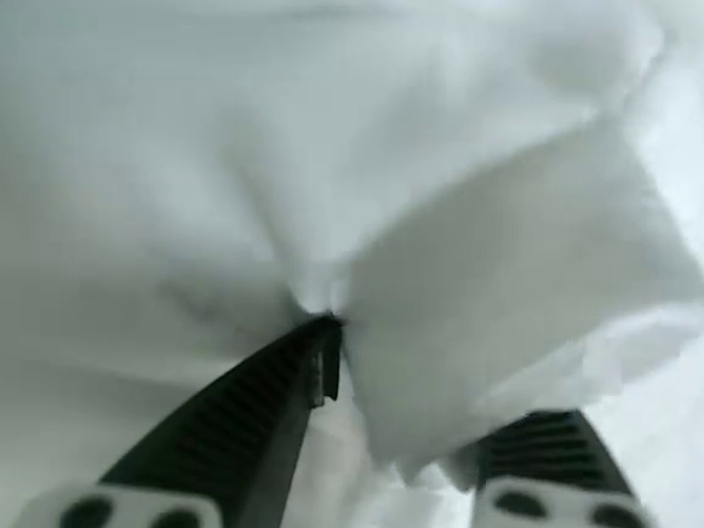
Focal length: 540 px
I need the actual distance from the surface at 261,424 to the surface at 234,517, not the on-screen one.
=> Around 1.9 centimetres, point to point.
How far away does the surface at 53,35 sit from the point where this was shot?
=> Looks like 8.5 centimetres.
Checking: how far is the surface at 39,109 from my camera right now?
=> It's about 9.0 centimetres away.
